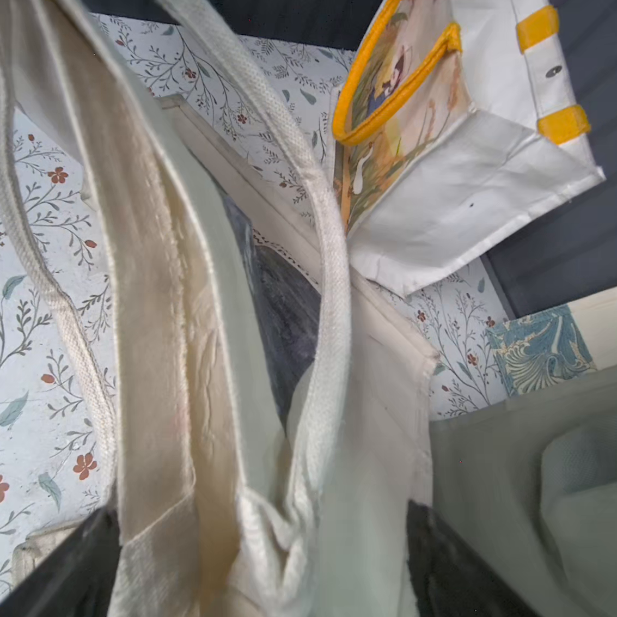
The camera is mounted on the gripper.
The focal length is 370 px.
how much do i slide the jaws over and up or down so they're lined up on the handle at (448, 43)
Reply in plain English.
Jog 14.4 centimetres to the right and 14.1 centimetres up.

Tell me whether the bag at (459, 127) is above or below the gripper axis in the wrist view, and how far. Reply in plain English.
Roughly 8.5 centimetres up.

How far should I advance the hand so its fingertips are level with the bag at (459, 127)? Reply in plain English.
Roughly 25.1 centimetres ahead of the tips.

Which way should I jog the tool to line it up with the bag at (459, 127), left or right? Reply in plain English.
Pretty sure it's right.

How far is the handle at (448, 43) in front of your fingers, counting only the gripper's forward direction? Reply in plain English.
Still 29.6 centimetres.

